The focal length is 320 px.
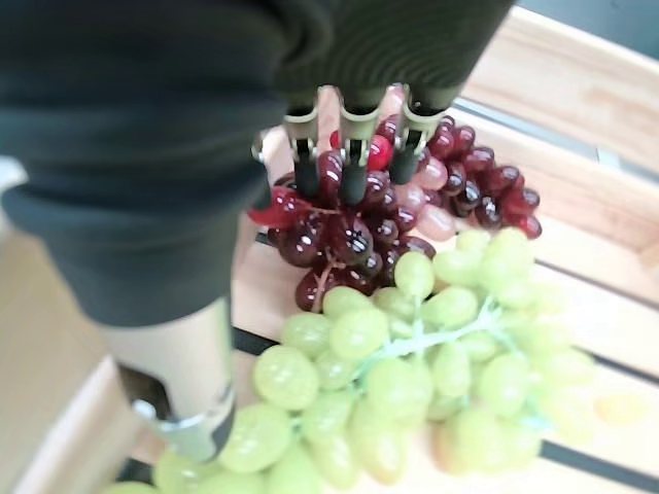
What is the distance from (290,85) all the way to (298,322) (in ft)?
0.345

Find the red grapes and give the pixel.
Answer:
(412, 206)

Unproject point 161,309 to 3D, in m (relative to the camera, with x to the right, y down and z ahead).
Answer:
(-0.028, 0.009, 0.060)

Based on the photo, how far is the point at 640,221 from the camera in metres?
0.272

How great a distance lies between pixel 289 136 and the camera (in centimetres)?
15.3

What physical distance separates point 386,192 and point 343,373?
0.104 meters

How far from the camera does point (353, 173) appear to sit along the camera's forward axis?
0.166 metres

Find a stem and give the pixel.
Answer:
(422, 337)

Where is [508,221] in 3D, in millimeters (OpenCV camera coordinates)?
(146, -31, 249)

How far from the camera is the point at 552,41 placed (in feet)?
0.701

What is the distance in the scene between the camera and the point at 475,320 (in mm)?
165

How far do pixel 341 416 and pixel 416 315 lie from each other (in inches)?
2.53

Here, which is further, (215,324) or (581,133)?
(581,133)

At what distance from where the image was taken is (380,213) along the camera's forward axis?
7.42 inches

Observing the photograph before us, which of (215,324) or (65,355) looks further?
(65,355)

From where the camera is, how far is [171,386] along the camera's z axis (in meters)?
0.070

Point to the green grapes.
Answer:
(412, 359)

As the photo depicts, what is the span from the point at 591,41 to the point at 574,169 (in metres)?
0.094

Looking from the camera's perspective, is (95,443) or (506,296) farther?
(506,296)

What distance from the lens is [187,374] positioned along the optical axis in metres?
0.070
